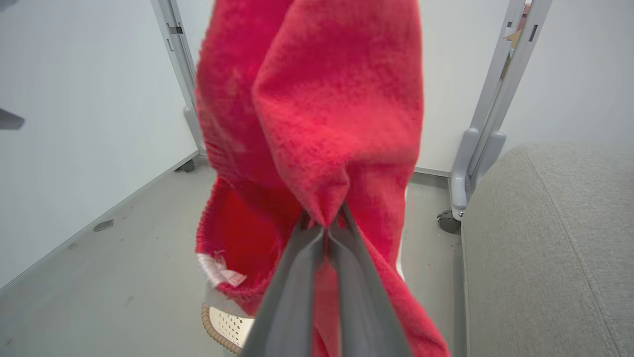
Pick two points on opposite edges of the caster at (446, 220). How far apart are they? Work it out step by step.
Actual span ≈ 6.5 cm
Opposite edges: (441, 213), (456, 232)
Span in pixels = √((456 − 441)² + (232 − 213)²) = 24 px
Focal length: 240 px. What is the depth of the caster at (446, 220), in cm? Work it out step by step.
Depth = focal length × actual span / span in pixels = 240 × 6.5 / 24 = 65.0 cm
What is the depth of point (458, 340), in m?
0.463
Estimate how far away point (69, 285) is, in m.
0.598
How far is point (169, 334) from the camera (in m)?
0.505
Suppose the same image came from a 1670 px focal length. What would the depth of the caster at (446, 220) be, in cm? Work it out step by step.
Depth = focal length × actual span / span in pixels = 1670 × 6.5 / 24 = 452.3 cm
